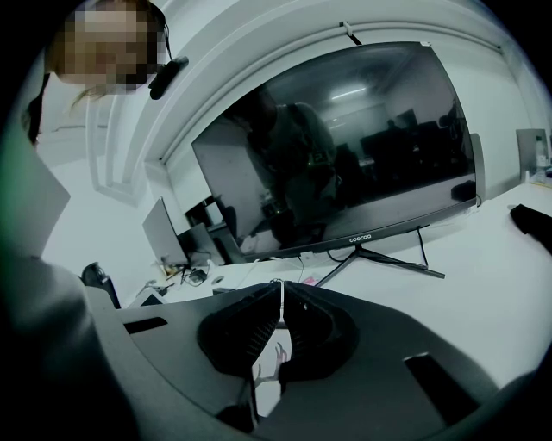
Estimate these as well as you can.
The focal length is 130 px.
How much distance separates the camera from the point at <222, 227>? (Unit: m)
1.057 m from the camera.

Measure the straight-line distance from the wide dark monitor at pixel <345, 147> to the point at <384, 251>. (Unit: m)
I get 0.292 m.

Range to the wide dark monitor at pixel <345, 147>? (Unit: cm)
18.5 cm or so.

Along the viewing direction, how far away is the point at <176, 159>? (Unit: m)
About 0.905 m.

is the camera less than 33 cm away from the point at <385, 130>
yes

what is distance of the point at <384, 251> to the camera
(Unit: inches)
About 11.6 in.

